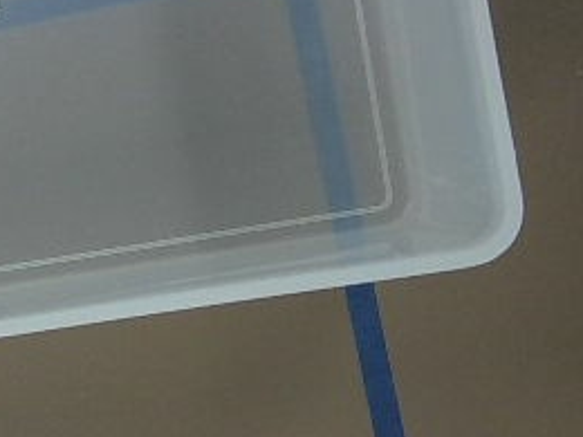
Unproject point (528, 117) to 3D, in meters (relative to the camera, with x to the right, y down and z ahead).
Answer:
(0.079, -0.034, 0.365)

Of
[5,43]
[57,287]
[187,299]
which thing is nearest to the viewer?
[187,299]

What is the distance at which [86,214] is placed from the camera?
35.7 cm

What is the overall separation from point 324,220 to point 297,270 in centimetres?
8.7

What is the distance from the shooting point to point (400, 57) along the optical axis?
0.350 m

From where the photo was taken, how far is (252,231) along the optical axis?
35.9cm

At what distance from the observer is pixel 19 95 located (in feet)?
1.170

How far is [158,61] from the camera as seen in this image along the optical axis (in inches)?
14.13

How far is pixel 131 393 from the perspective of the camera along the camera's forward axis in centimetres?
35.7

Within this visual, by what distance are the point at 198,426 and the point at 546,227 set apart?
13.5 centimetres

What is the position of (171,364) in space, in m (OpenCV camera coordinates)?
(-0.041, 0.050, 0.358)

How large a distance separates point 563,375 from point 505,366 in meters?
0.019

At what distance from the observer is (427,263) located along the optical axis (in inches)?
10.30

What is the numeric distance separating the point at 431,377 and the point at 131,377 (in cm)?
10.2

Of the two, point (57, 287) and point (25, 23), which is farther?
point (25, 23)

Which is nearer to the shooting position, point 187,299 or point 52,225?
point 187,299

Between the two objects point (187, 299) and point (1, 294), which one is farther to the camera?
point (1, 294)

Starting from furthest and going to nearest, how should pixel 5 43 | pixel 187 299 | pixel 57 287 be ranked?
pixel 5 43
pixel 57 287
pixel 187 299

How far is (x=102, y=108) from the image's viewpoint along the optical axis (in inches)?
14.09

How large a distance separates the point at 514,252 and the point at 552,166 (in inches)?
1.23

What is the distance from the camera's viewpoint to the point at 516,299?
36.4cm

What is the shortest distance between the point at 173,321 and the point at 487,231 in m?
0.131

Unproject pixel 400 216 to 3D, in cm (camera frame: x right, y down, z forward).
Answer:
(3.6, -0.1, 36.0)
